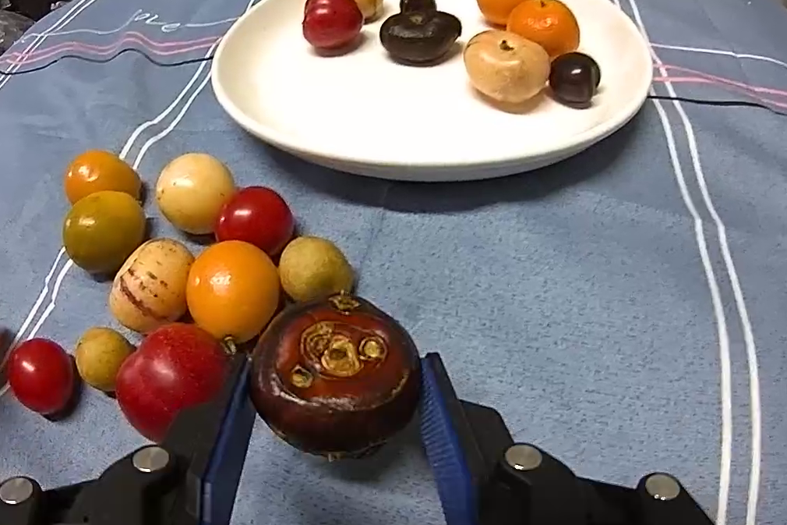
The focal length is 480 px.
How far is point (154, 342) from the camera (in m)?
0.145
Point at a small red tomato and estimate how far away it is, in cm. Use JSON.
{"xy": [40, 368], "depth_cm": 15.8}
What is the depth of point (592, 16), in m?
0.254
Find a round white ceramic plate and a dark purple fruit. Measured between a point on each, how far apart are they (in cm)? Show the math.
Round white ceramic plate: pixel (356, 111), depth ≈ 25.3 cm
Dark purple fruit: pixel (335, 368), depth ≈ 10.7 cm
Offset across the image ≈ 10.2 cm
Depth offset = 25.3 − 10.7 = 14.6 cm
Straight-line distance = √(offset across the image² + depth offset²) = √(10.2² + 14.6²) = 17.8 cm
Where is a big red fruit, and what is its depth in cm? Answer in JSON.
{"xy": [179, 364], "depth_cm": 14.1}
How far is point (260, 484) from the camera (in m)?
0.142
